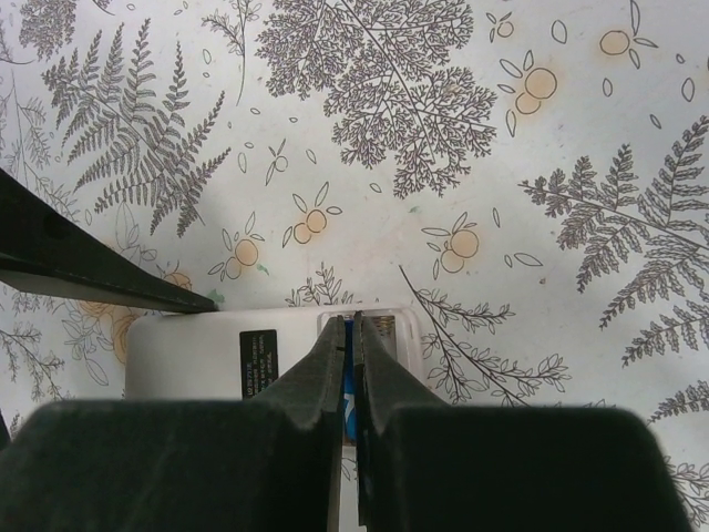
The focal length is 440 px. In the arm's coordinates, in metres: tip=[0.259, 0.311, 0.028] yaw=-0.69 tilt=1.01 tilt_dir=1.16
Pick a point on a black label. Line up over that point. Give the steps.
Black label: pixel (259, 346)
Spot straight below the gripper: (371, 324)
Gap right in the picture ≈ -0.039 m
Gap up in the picture ≈ -0.009 m
Picture right, in the arm's axes = (cos(yaw), sin(yaw)) = (cos(-0.69), sin(-0.69)) = (0.771, -0.637)
Picture up, in the arm's axes = (-sin(yaw), cos(yaw)) = (0.637, 0.771)
Move = gap right × picture right + gap up × picture up = -0.039 × (0.771, -0.637) + (-0.009) × (0.637, 0.771) = (-0.036, 0.018) m
Target = tip + move = (0.259, 0.311) + (-0.036, 0.018) = (0.223, 0.329) m
Length of the move = √((-0.036)² + 0.018²) = 0.040 m
Lined up before moving (within 0.02 m)? 0.040 ≥ 0.02, so no
